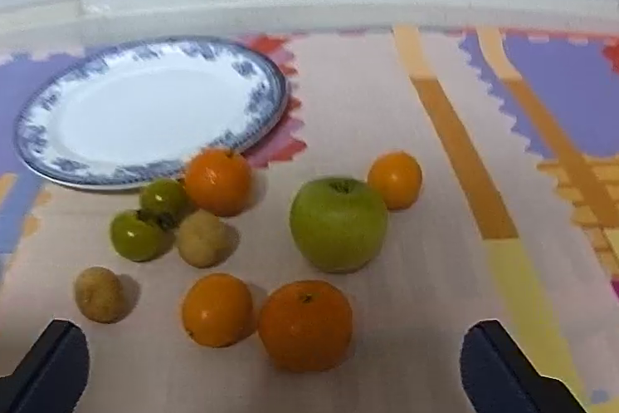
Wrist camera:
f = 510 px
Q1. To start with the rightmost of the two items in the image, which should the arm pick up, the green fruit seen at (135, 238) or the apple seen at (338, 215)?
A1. The apple.

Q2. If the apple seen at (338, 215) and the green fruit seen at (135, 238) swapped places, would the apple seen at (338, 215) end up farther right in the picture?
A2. No.

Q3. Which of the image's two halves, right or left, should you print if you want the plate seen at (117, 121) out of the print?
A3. Right.

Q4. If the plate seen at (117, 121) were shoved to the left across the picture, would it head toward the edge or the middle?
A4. The edge.

